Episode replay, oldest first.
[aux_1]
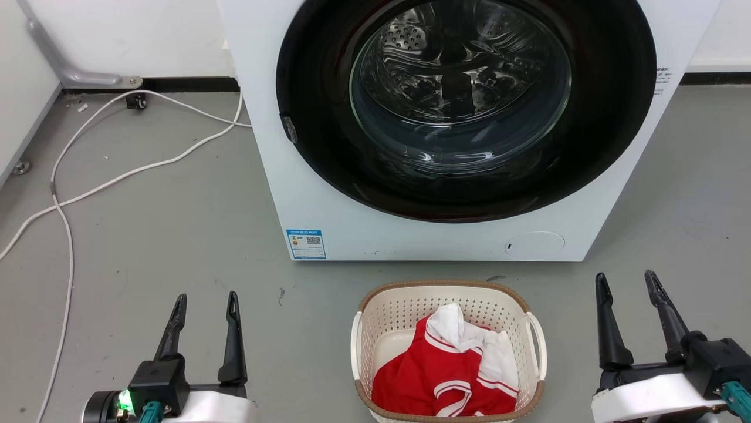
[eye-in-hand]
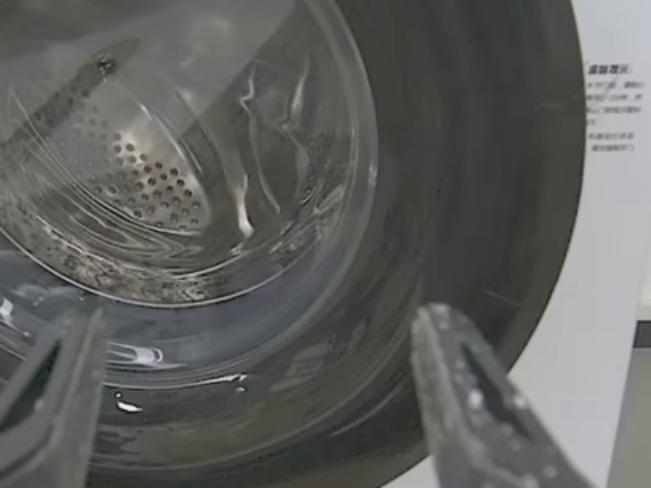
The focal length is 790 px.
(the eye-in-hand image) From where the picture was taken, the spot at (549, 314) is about 47.7 cm away.
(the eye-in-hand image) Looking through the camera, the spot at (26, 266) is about 51.1 cm away.
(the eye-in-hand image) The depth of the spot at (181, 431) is 48.2 cm.
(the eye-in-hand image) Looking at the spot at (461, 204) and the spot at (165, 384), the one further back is the spot at (165, 384).
